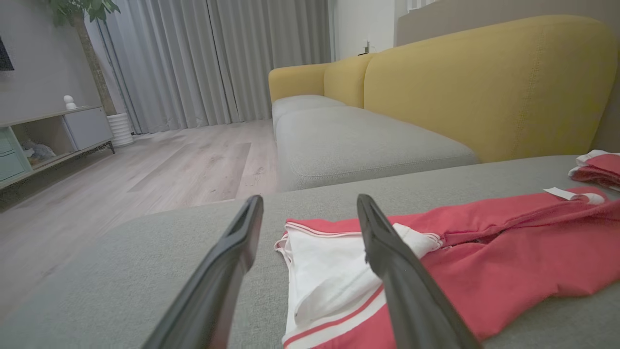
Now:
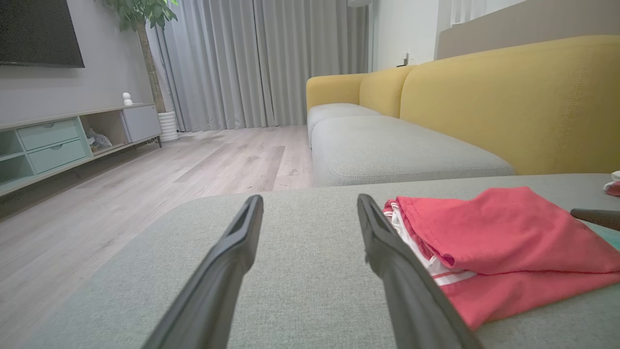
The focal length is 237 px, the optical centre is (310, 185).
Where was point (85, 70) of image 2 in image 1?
[16, 73]
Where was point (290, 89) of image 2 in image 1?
[252, 83]
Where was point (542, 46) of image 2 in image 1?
[498, 28]
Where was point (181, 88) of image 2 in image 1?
[133, 87]
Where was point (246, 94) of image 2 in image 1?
[206, 89]
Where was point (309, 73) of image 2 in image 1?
[271, 64]
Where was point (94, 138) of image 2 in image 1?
[33, 150]
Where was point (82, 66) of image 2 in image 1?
[11, 68]
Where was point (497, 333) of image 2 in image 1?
out of view
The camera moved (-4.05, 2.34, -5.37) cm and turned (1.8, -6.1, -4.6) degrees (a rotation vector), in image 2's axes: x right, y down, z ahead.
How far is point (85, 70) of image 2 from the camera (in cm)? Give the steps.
In image 1: (16, 73)
Lens distortion: too large to triangulate
Estimated depth ≈ 208.4 cm
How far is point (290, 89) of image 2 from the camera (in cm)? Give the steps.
In image 1: (252, 83)
Lens distortion: small
With the camera's turn undone = (252, 83) rotated by (-1.8, 6.1, 4.6) degrees = (286, 90)
Shift in x = 286 - 290 = -4 px, too small to triangulate
Estimated depth ≈ 352.6 cm
